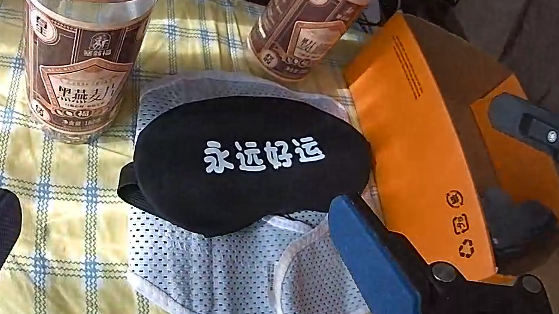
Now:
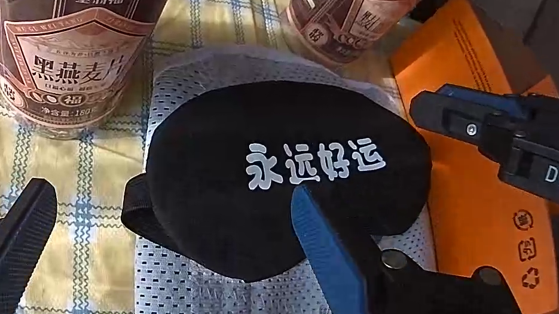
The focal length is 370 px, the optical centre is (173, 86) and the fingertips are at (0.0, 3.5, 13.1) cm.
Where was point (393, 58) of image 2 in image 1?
[346, 71]
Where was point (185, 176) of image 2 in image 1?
[162, 165]
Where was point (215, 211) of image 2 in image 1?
[183, 188]
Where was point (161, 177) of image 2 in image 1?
[144, 165]
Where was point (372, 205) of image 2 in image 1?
[315, 187]
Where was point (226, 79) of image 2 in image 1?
[192, 96]
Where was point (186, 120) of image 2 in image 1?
[162, 127]
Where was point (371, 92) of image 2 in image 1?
[319, 101]
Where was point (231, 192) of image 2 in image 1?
[195, 175]
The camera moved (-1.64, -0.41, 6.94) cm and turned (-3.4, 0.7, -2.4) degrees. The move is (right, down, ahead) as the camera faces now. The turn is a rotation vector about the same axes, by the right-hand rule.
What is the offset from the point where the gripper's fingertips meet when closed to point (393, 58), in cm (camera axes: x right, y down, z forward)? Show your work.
Match in image 1: (346, 71)
Lens distortion: too large to triangulate
Estimated depth ≈ 27.8 cm
Right of the camera ≈ 18.9 cm
Down from the camera ≈ -2.4 cm
From the fingertips = (right, down, depth) − fingertips = (18.9, -2.4, 27.8) − (0.0, 3.5, 13.1) = (18.9, -5.9, 14.7) cm
If I closed now, would that point be between the fingertips? no
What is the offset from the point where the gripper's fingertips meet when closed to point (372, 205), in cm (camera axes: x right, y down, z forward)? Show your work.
Match in image 1: (315, 187)
Lens distortion: too large to triangulate
Estimated depth ≈ 16.8 cm
Right of the camera ≈ 10.5 cm
Down from the camera ≈ 6.3 cm
From the fingertips = (right, down, depth) − fingertips = (10.5, 6.3, 16.8) − (0.0, 3.5, 13.1) = (10.5, 2.8, 3.7) cm
If I closed now, would that point be between the fingertips? no
